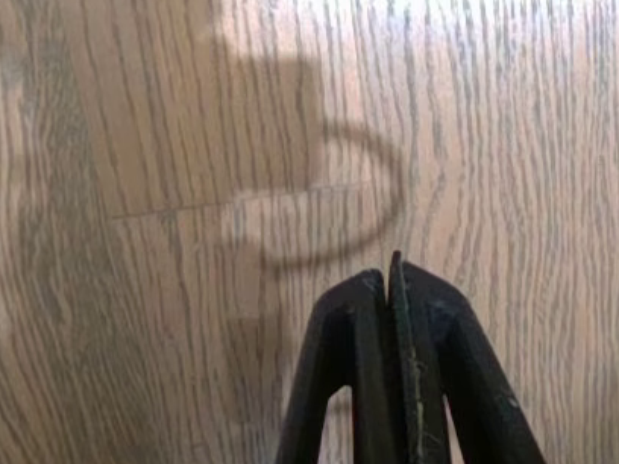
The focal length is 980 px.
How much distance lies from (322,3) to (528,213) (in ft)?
0.446

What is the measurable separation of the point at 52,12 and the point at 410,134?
0.166 meters

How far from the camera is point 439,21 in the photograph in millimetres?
438

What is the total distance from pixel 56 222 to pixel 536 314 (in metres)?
0.236

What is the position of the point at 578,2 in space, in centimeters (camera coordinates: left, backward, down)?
(-11.6, -43.6, -10.0)

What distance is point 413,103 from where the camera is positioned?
44.8 cm

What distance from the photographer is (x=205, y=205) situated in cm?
46.0

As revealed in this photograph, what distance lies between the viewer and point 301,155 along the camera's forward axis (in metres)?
0.454

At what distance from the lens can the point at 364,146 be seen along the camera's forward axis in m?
0.453

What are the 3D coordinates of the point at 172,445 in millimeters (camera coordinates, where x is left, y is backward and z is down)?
(73, -498, 109)

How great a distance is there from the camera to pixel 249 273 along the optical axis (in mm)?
470

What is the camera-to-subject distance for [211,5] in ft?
1.423

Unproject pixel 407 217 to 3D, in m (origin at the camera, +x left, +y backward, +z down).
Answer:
(-0.044, -0.463, -0.007)

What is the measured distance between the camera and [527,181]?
18.13 inches

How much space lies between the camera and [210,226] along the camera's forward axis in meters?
0.463
